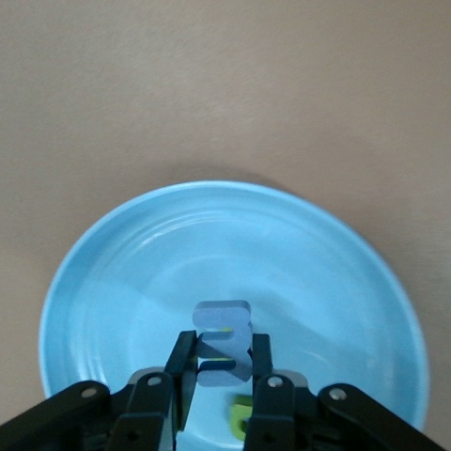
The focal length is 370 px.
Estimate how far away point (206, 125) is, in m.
0.192
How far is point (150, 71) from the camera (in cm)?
19.1
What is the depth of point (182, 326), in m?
0.203
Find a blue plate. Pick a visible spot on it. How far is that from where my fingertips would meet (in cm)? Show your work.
Where the fingertips would meet: at (223, 367), depth ≈ 16.4 cm
Blue plate: at (183, 244), depth ≈ 19.3 cm
Ahead = object depth - fingertip depth = 19.3 - 16.4 = 2.9 cm
Right of the fingertips ≈ -2.3 cm
Down from the fingertips ≈ -5.4 cm
Straight-line distance = √(ahead² + right² + down²) = √(2.9² + (-2.3)² + (-5.4)²) = 6.5 cm
